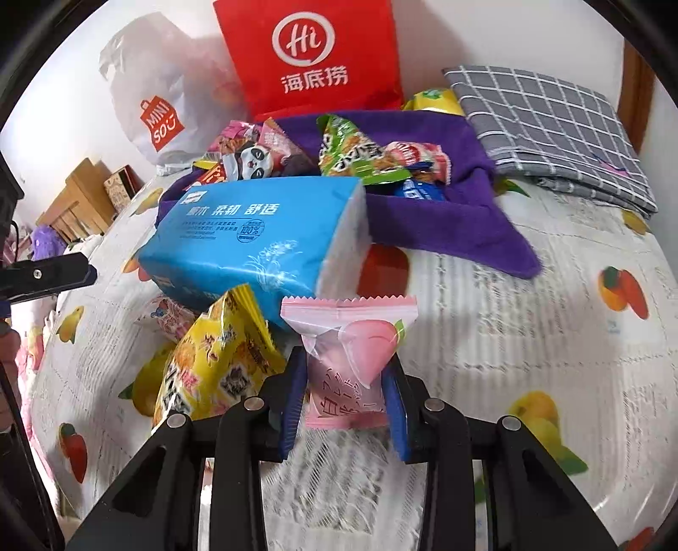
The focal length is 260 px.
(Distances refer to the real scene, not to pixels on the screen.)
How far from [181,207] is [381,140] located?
239 millimetres

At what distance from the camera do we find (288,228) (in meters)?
0.13

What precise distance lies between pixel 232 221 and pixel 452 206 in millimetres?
135

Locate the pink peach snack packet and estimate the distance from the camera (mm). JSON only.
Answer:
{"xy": [351, 352], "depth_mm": 94}

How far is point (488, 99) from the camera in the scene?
0.23 meters

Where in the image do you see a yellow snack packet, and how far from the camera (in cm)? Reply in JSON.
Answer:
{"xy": [212, 364], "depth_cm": 9.8}

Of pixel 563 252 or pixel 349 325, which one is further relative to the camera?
pixel 563 252

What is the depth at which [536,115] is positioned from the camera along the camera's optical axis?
22.1 centimetres

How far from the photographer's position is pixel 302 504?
0.318 feet

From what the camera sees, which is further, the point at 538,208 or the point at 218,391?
the point at 538,208

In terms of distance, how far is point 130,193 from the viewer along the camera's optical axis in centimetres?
57.4

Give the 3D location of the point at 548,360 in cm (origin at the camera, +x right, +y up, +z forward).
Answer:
(12.4, -4.4, 11.8)

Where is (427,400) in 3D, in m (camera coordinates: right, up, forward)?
(0.027, -0.036, 0.076)

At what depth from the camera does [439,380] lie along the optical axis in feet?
0.42

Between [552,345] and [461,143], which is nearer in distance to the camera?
[552,345]

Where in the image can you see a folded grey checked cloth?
(546, 127)

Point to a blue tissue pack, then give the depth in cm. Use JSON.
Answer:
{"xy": [259, 237], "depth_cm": 12.6}

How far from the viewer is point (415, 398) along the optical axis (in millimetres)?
79

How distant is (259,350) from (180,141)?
0.41 m

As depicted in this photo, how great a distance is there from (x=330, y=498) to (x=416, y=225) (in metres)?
0.17

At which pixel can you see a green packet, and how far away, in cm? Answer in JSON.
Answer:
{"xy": [347, 149], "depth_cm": 19.1}

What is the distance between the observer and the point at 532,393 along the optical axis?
4.36 inches
